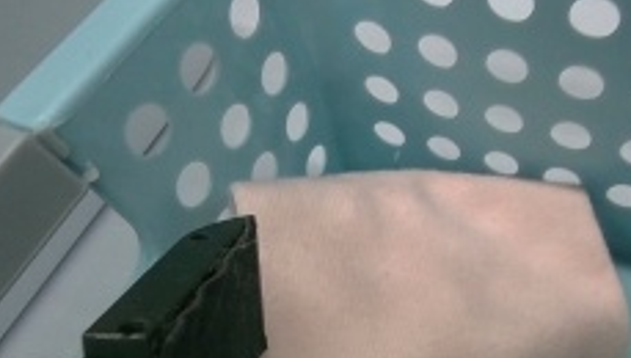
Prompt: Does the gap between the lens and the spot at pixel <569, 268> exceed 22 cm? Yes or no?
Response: no

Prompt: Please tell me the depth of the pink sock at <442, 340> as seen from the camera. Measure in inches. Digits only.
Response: 4.3

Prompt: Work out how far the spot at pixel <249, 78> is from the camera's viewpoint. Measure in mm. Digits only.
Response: 125

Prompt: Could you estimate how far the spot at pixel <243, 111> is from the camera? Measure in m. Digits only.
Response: 0.127

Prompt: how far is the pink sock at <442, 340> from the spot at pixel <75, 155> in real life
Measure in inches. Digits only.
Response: 2.7

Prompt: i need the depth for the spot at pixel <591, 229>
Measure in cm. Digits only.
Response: 12.4

